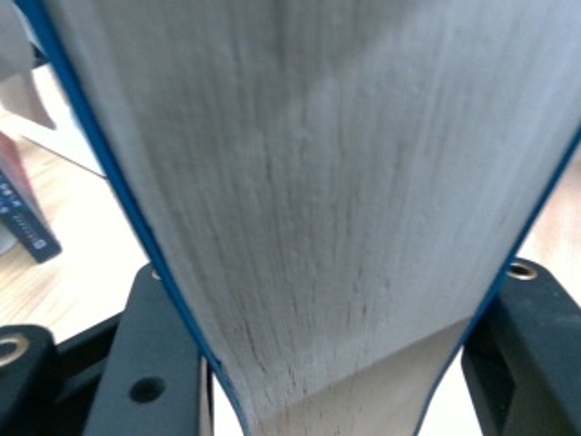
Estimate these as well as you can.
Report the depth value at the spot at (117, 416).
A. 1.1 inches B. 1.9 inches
B
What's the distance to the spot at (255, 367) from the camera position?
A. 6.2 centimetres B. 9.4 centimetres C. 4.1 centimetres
A
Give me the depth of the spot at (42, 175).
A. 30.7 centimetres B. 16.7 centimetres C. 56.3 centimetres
A
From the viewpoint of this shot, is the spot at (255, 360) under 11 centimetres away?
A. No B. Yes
B
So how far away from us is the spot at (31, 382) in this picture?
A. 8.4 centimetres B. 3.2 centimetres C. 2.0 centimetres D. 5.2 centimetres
D
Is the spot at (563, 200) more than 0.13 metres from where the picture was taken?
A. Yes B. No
A
